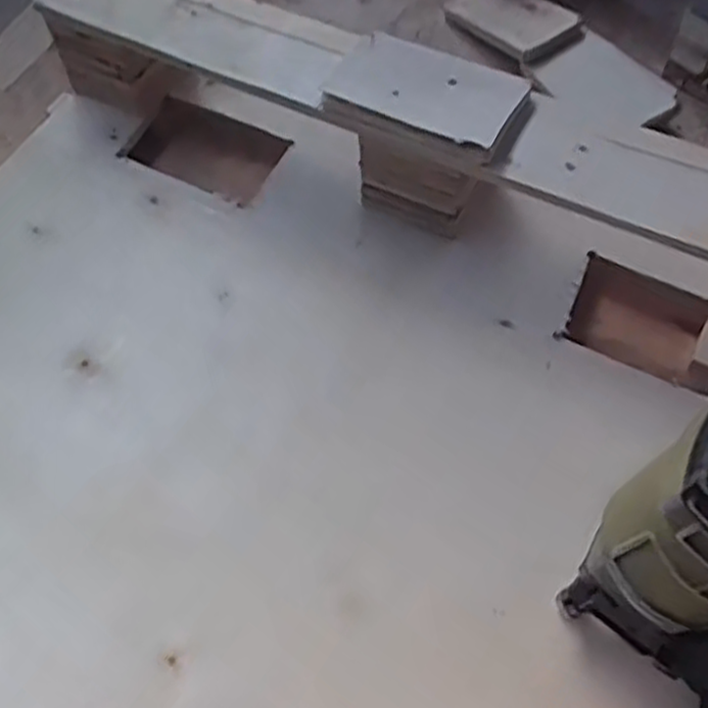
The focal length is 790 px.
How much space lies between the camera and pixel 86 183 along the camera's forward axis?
2.374ft

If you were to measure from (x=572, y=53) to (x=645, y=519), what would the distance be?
1.969 feet

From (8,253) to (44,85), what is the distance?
0.238 metres

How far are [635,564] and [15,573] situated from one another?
1.351 feet

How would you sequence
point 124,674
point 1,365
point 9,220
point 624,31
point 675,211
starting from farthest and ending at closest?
point 624,31 > point 9,220 > point 1,365 > point 675,211 > point 124,674

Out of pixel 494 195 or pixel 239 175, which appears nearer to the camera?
pixel 494 195

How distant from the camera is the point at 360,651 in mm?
514

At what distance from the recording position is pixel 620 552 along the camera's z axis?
1.309 feet

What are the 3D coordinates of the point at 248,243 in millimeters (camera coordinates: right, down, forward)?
(-91, -95, 683)

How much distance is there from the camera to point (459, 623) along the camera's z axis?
52.0 cm

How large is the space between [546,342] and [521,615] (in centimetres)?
21.1

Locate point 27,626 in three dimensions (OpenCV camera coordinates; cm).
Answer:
(-22.0, 18.4, 53.4)

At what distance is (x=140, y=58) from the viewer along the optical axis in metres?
0.707

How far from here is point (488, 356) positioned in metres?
0.629

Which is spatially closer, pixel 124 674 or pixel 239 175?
pixel 124 674

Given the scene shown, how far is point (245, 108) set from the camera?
0.750 meters

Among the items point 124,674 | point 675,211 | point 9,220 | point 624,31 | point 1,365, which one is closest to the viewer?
point 124,674

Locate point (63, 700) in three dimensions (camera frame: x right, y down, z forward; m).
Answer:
(-0.186, 0.222, 0.509)

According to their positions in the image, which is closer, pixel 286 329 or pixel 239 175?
pixel 286 329

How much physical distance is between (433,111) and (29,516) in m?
0.418

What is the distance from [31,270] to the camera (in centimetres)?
67.5

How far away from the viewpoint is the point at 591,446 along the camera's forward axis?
1.873 ft

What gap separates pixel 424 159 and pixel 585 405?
0.221 metres
